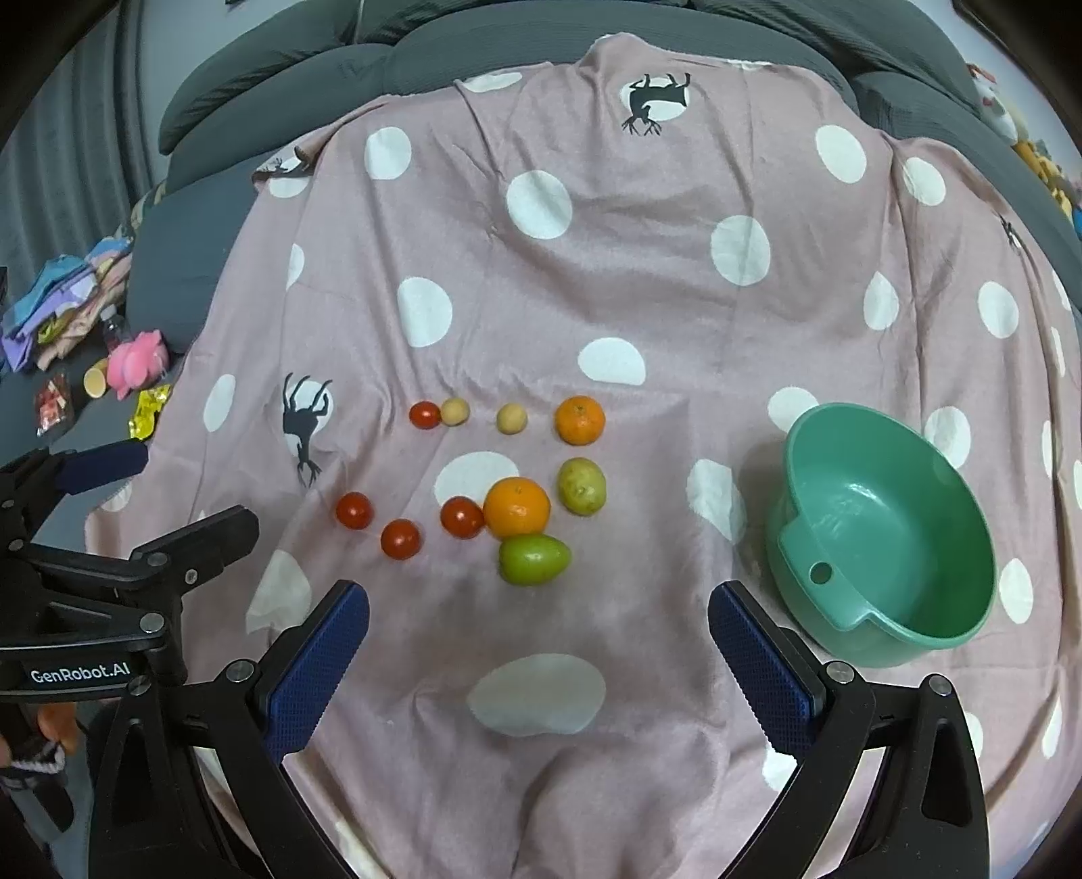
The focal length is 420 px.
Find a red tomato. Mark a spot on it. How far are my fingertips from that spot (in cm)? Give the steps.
Where the fingertips would meet: pixel (542, 578), depth ≈ 12.9 cm
Red tomato: pixel (464, 520), depth ≈ 28.2 cm
Forward = object depth - fingertip depth = 28.2 - 12.9 = 15.3 cm
Right of the fingertips ≈ -5.3 cm
Down from the fingertips ≈ 0.2 cm
Distance = √(forward² + right² + down²) = √(15.3² + (-5.3)² + 0.2²) = 16.2 cm
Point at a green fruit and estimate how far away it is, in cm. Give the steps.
Position in the image: (531, 560)
Edge pixels: (499, 559), (571, 559)
Size in pixels = 571 - 499 = 72 px
Real size ≈ 4.5 cm
Depth = focal length · real size / size in pixels = 420 · 4.5 / 72 = 26.2 cm
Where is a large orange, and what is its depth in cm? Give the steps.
Position in the image: (516, 505)
Edge pixels: (484, 512), (549, 500)
Size in pixels = √((549 - 484)² + (512 - 500)²) = 66 px
Real size ≈ 4.5 cm
Depth = focal length · real size / size in pixels = 420 · 4.5 / 66 = 28.6 cm
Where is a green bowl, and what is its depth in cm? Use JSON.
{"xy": [880, 560], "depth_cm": 24.0}
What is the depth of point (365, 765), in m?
0.16
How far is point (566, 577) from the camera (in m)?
0.27
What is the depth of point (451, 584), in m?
0.27
